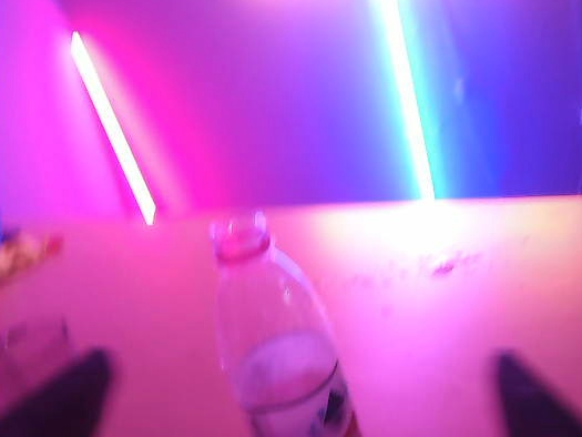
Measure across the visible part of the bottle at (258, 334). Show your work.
True size: about 6.5 cm
Edges: (219, 346), (325, 316)
Size in pixels = sqrt((325 - 219)^2 + (346 - 316)^2) = 110 px
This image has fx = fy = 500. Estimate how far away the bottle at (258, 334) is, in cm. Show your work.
Depth = focal length * true size / size in pixels = 500 * 6.5 / 110 = 29.5 cm
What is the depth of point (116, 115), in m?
2.428
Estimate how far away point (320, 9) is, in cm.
189.7
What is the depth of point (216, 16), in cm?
206.8
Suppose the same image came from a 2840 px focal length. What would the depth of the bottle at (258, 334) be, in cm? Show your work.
Depth = focal length * true size / size in pixels = 2840 * 6.5 / 110 = 167.8 cm
